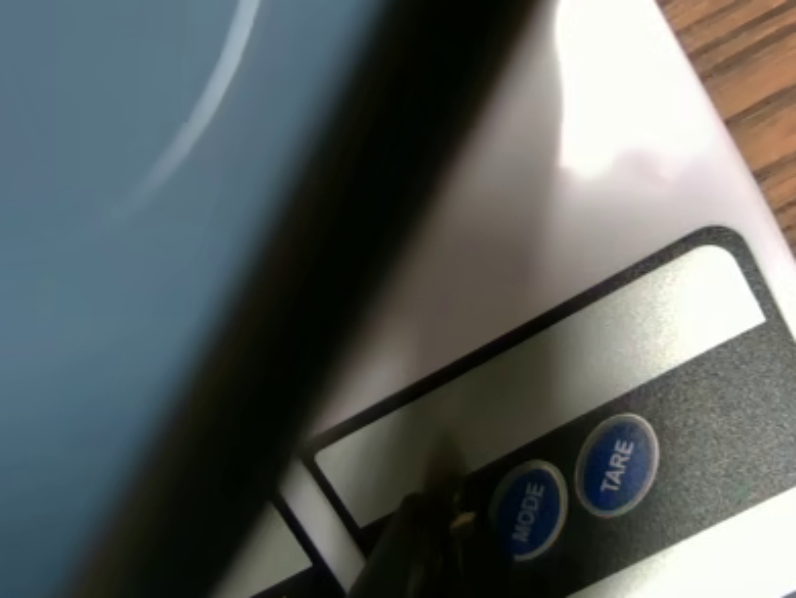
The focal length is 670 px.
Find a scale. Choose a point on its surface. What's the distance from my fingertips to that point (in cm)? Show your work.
Where the fingertips would meet: pixel (445, 530), depth: about 9.5 cm
Scale: pixel (597, 341), depth: about 9.1 cm
Ahead = object depth - fingertip depth = 9.1 - 9.5 = -0.4 cm
Right of the fingertips: about 2.1 cm
Down from the fingertips: about -2.7 cm
Straight-line distance = sqrt(ahead^2 + right^2 + down^2) = sqrt((-0.4)^2 + 2.1^2 + (-2.7)^2) = 3.4 cm
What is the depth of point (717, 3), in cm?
10.6
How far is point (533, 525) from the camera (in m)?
0.097
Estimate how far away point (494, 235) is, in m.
0.091
